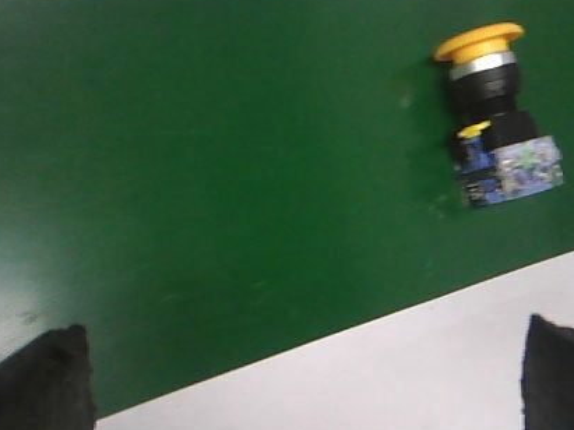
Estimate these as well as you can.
Camera-to-spot at pixel x=528, y=295 range?
A. 8.6 inches B. 15.7 inches
B. 15.7 inches
Camera-to-spot at pixel x=349, y=388 range?
A. 13.4 inches B. 3.5 inches C. 1.8 inches D. 6.8 inches
A. 13.4 inches
Camera-to-spot at pixel x=60, y=291 range?
A. 9.1 inches B. 13.2 inches C. 6.2 inches
A. 9.1 inches
Camera-to-spot at pixel x=203, y=397 range?
A. 97.9 inches B. 24.3 inches C. 48.8 inches D. 12.1 inches
D. 12.1 inches
Camera-to-spot at pixel x=3, y=344 range?
A. 21.1 inches B. 8.7 inches C. 13.5 inches
B. 8.7 inches
Camera-to-spot at pixel x=534, y=104 range?
A. 12.8 inches B. 26.0 inches
A. 12.8 inches
Give me the range from the camera to the spot at pixel x=404, y=278.
A. 11.4 inches B. 18.6 inches C. 6.9 inches
A. 11.4 inches
